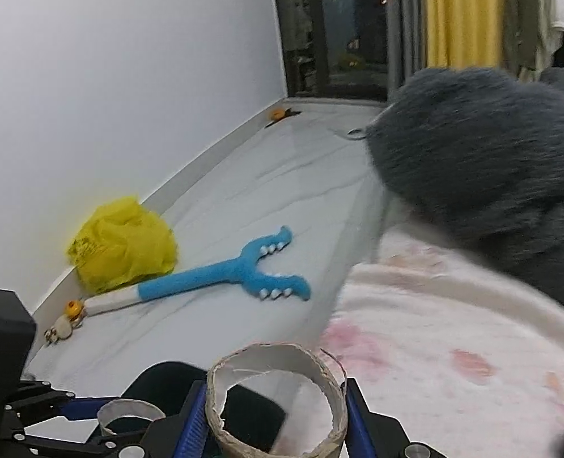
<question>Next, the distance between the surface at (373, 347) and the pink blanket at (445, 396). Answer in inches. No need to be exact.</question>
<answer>2</answer>
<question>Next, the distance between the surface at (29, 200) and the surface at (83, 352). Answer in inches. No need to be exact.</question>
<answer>18</answer>
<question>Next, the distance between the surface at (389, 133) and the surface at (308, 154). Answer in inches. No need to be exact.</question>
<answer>53</answer>
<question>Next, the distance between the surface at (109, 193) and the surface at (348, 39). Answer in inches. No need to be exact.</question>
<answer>71</answer>
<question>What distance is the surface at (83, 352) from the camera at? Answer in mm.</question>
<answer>771</answer>
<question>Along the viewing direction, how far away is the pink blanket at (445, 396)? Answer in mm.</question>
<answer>166</answer>
